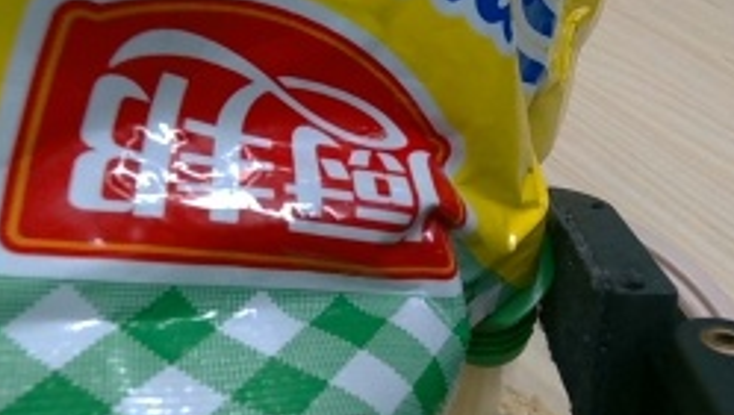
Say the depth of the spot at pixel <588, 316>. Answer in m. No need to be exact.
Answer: It's roughly 0.08 meters from the lens.
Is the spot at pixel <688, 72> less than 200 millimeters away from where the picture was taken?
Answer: no
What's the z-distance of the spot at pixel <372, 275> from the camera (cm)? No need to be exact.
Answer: Roughly 7 centimeters.
